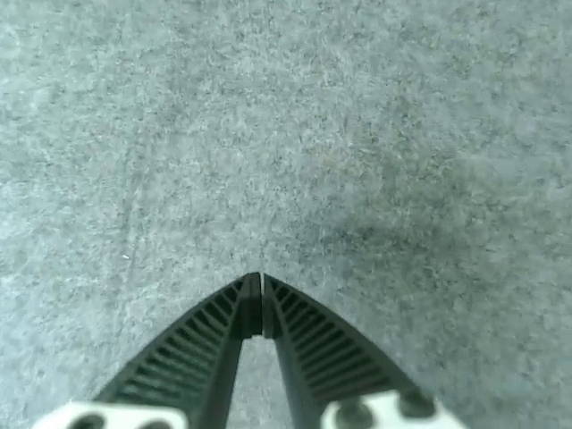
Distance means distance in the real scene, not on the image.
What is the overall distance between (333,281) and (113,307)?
0.390ft

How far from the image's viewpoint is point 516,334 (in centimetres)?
21.4

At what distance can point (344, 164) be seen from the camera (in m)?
0.230

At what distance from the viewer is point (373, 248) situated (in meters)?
0.222

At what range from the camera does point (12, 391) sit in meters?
0.211

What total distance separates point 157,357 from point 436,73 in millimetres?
222

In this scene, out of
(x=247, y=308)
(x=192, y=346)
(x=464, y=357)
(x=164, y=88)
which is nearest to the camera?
(x=192, y=346)

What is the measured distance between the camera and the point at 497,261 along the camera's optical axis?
0.723 ft

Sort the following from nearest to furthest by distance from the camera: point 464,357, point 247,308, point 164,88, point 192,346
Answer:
point 192,346 < point 247,308 < point 464,357 < point 164,88

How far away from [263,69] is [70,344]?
18.7cm

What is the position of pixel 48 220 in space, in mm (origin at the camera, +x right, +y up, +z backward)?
(-131, -2, -225)

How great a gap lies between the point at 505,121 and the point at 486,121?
0.011 metres

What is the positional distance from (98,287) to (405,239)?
169 mm

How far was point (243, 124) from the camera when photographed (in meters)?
0.233

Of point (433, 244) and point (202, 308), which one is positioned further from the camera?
point (433, 244)

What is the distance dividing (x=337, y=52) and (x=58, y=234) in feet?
0.627

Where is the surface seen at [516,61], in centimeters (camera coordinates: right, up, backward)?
(13.8, 9.2, -24.0)

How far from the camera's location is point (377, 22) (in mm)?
245

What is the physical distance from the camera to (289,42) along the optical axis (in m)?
0.243

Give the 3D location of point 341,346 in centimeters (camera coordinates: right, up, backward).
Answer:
(1.4, -3.1, -9.6)

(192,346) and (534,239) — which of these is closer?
(192,346)

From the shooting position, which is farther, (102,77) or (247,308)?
(102,77)

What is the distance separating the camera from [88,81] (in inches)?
9.35
